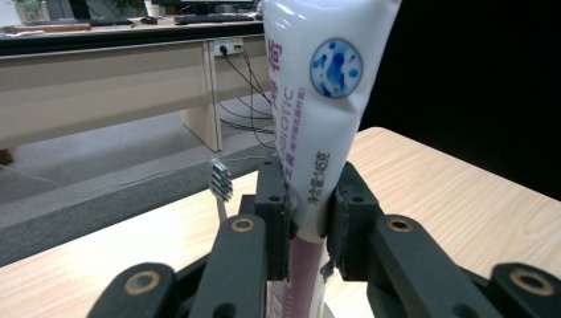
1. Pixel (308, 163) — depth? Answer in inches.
About 3.1 in
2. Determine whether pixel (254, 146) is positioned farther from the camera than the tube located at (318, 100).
Yes
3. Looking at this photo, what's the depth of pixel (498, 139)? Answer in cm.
About 99.9 cm
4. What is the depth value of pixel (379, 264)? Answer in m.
About 0.073 m
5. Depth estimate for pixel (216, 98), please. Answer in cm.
About 164.3 cm
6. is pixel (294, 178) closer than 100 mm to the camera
Yes
